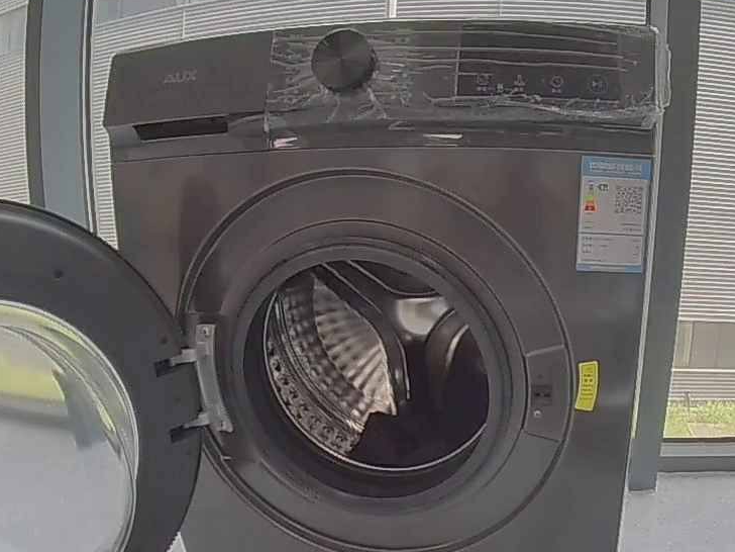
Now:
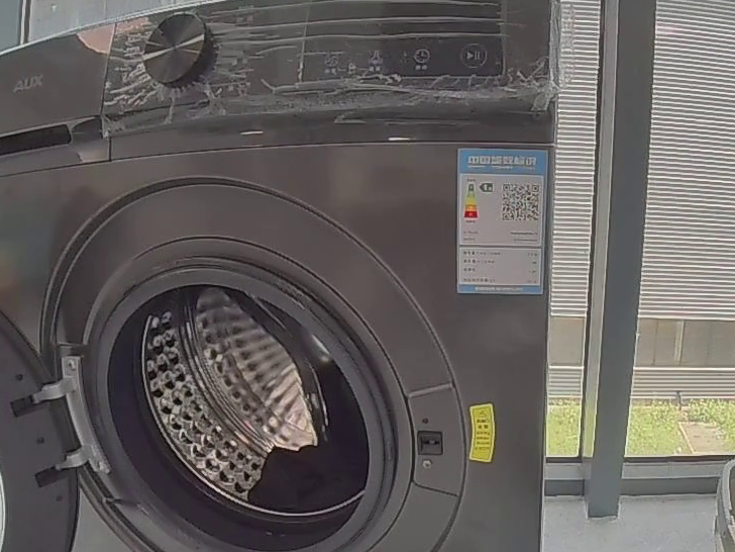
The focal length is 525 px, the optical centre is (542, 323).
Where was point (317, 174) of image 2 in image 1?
[464, 171]
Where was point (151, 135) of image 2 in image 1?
[311, 131]
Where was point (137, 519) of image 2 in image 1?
[252, 475]
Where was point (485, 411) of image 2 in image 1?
[591, 368]
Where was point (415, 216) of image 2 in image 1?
[545, 208]
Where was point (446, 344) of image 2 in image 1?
[563, 312]
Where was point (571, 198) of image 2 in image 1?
hidden
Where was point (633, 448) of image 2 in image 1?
[668, 431]
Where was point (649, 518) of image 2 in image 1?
[685, 491]
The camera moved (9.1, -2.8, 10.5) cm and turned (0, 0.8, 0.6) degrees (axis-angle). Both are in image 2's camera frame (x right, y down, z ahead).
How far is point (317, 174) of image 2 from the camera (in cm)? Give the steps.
Same point in image 1: (464, 171)
Lens distortion: too large to triangulate
Estimated depth ≈ 37.6 cm
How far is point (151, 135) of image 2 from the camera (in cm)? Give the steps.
Same point in image 1: (311, 131)
Lens distortion: too large to triangulate
Estimated depth ≈ 35.7 cm
